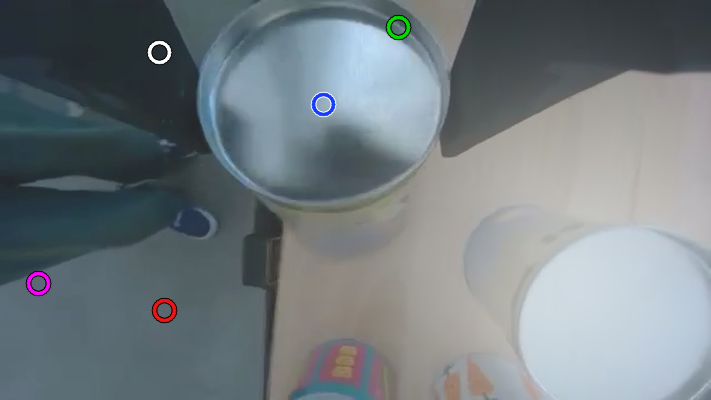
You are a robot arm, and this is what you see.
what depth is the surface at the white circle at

about 3.3 in

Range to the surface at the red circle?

about 50.0 in

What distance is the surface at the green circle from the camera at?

about 3.9 in

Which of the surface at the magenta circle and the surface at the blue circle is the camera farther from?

the surface at the magenta circle

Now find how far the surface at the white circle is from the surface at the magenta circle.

about 67.6 in

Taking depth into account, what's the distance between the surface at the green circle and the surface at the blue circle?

about 1.2 in

